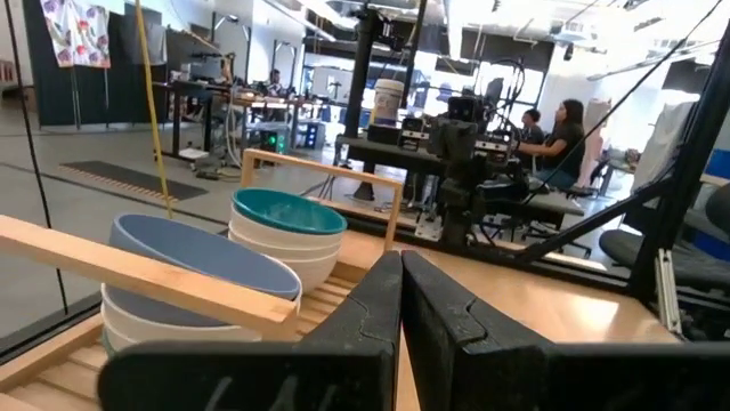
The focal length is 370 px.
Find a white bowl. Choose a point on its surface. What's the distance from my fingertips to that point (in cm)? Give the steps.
Where the fingertips would meet: at (402, 273), depth ≈ 11.0 cm
White bowl: at (265, 234), depth ≈ 41.9 cm
Ahead = object depth - fingertip depth = 41.9 - 11.0 = 30.9 cm
Right of the fingertips ≈ -12.7 cm
Down from the fingertips ≈ 1.0 cm
Total distance = sqrt(ahead^2 + right^2 + down^2) = sqrt(30.9^2 + (-12.7)^2 + 1.0^2) = 33.4 cm
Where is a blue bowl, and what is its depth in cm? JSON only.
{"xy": [161, 239], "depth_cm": 30.9}
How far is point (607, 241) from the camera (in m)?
1.370
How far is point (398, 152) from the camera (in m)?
1.169
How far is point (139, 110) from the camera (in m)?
5.566
